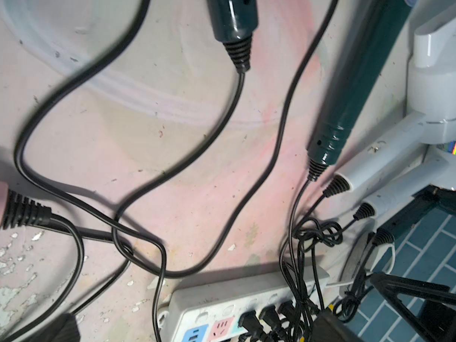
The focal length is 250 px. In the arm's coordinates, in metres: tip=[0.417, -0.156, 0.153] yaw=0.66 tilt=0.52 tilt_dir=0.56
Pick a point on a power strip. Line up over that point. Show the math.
Power strip: at (207, 308)
Spot straight below the gripper: (113, 163)
Error right in the image: about 0.069 m
Error up in the image: about -0.180 m
Image right, in the arm's axes = (cos(yaw), sin(yaw)) = (cos(0.66), sin(0.66)) = (0.790, 0.613)
Image up, in the arm's axes = (-sin(yaw), cos(yaw)) = (-0.613, 0.790)
Move = error right * image right + error up * image up = 0.069 * (0.790, 0.613) + (-0.180) * (-0.613, 0.790) = (0.165, -0.100) m
New position = tip + move = (0.417, -0.156) + (0.165, -0.100) = (0.582, -0.256) m
Length of the move = sqrt(0.165^2 + (-0.100)^2) = 0.193 m
Lined up already (within 0.02 m)? 0.193 >= 0.02, so no
